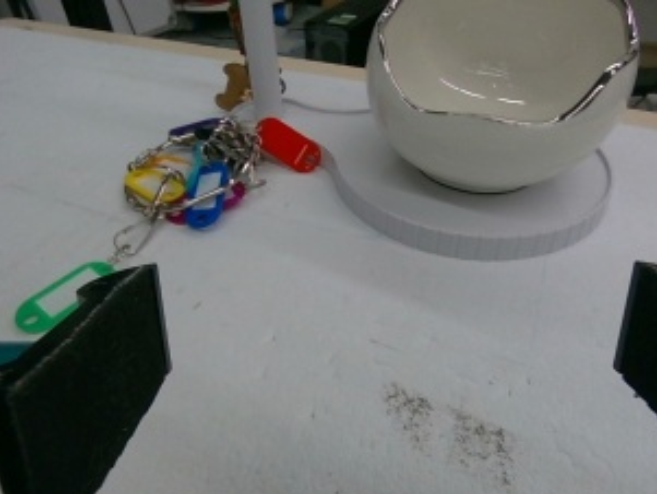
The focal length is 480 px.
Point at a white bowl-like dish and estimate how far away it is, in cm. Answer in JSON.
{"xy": [503, 75], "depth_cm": 29.1}
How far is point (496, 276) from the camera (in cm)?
23.6
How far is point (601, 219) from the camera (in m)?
0.268
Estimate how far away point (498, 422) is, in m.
0.178
